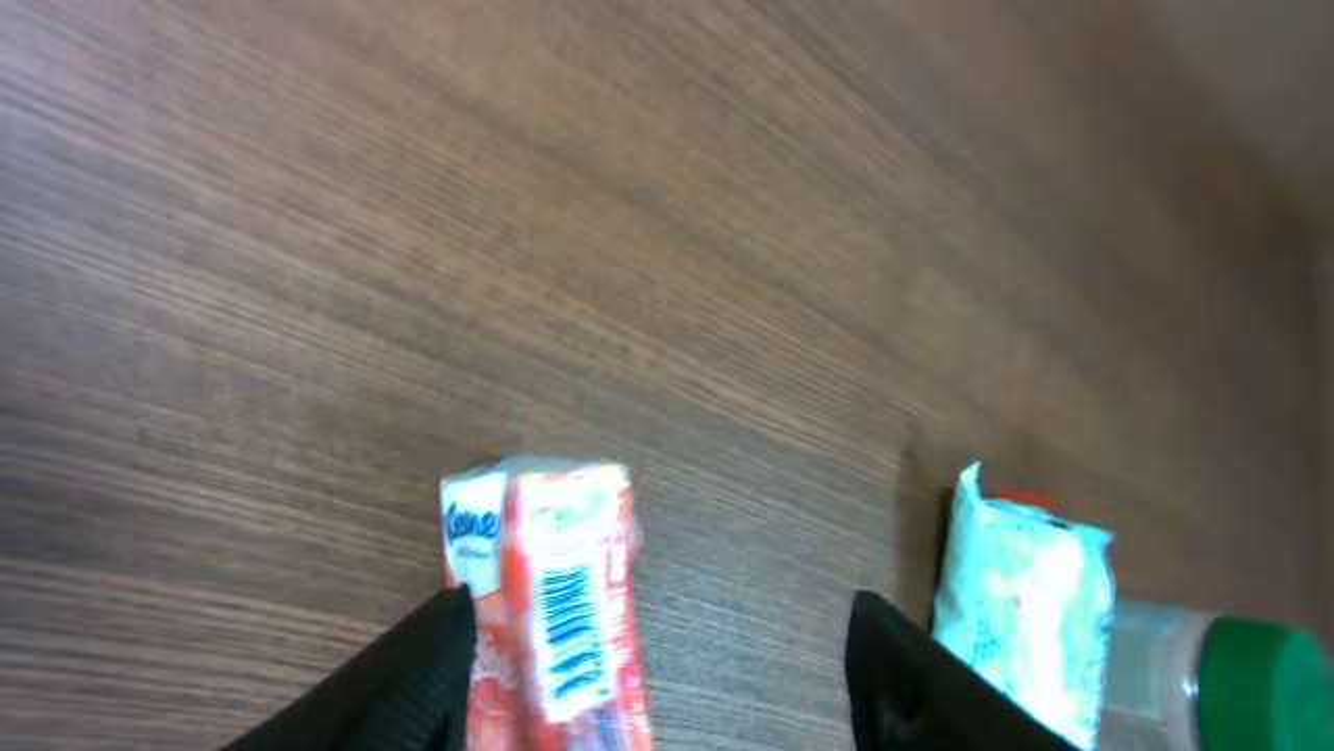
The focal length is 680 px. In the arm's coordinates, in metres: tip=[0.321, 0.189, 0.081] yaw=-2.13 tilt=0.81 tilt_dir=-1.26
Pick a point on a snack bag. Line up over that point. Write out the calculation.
Snack bag: pixel (538, 555)
Where the gripper would land: (540, 585)
Gap right in the picture: about -0.001 m
Gap up in the picture: about 0.005 m
Picture right, in the arm's axes = (cos(yaw), sin(yaw)) = (cos(-2.13), sin(-2.13)) = (-0.531, -0.848)
Picture up, in the arm's axes = (-sin(yaw), cos(yaw)) = (0.848, -0.531)
Move = gap right * picture right + gap up * picture up = -0.001 * (-0.531, -0.848) + 0.005 * (0.848, -0.531) = (0.005, -0.002) m
New position = tip + move = (0.321, 0.189) + (0.005, -0.002) = (0.326, 0.187) m
Distance to move = sqrt(0.005^2 + (-0.002)^2) = 0.005 m
Already lined up (within 0.02 m)? 0.005 < 0.02, so yes
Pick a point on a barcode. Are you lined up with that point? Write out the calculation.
Barcode: pixel (576, 687)
Where the gripper would land: (540, 585)
Gap right in the picture: about 0.008 m
Gap up in the picture: about -0.020 m
Picture right, in the arm's axes = (cos(yaw), sin(yaw)) = (cos(-2.13), sin(-2.13)) = (-0.531, -0.848)
Picture up, in the arm's axes = (-sin(yaw), cos(yaw)) = (0.848, -0.531)
Move = gap right * picture right + gap up * picture up = 0.008 * (-0.531, -0.848) + (-0.020) * (0.848, -0.531) = (-0.021, 0.004) m
New position = tip + move = (0.321, 0.189) + (-0.021, 0.004) = (0.300, 0.193) m
Distance to move = sqrt((-0.021)^2 + 0.004^2) = 0.021 m
Lined up (within 0.02 m)? 0.021 >= 0.02, so no
